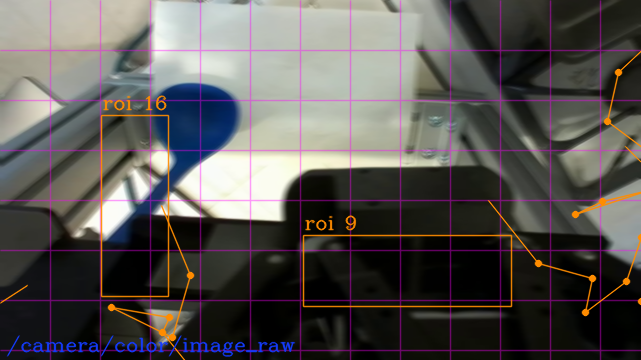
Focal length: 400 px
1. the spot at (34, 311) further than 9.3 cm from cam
yep
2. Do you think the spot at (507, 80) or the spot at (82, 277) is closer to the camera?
the spot at (82, 277)
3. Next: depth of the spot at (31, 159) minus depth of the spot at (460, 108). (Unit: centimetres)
-11.5 cm
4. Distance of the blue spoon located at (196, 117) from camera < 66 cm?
yep
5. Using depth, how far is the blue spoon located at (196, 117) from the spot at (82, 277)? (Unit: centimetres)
22.5 cm
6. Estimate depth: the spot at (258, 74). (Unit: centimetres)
42.2 cm
